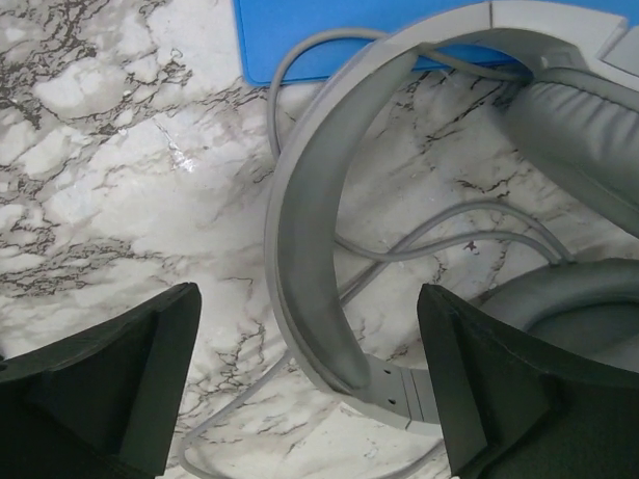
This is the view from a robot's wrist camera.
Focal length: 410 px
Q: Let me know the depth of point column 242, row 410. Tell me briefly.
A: About 23.6 cm.
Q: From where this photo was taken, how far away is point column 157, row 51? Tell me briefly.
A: Somewhere near 18.2 cm.
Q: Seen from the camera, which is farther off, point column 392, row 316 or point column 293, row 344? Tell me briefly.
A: Farther: point column 392, row 316
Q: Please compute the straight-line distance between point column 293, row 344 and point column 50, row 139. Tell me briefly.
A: Best guess: 14.7 cm.
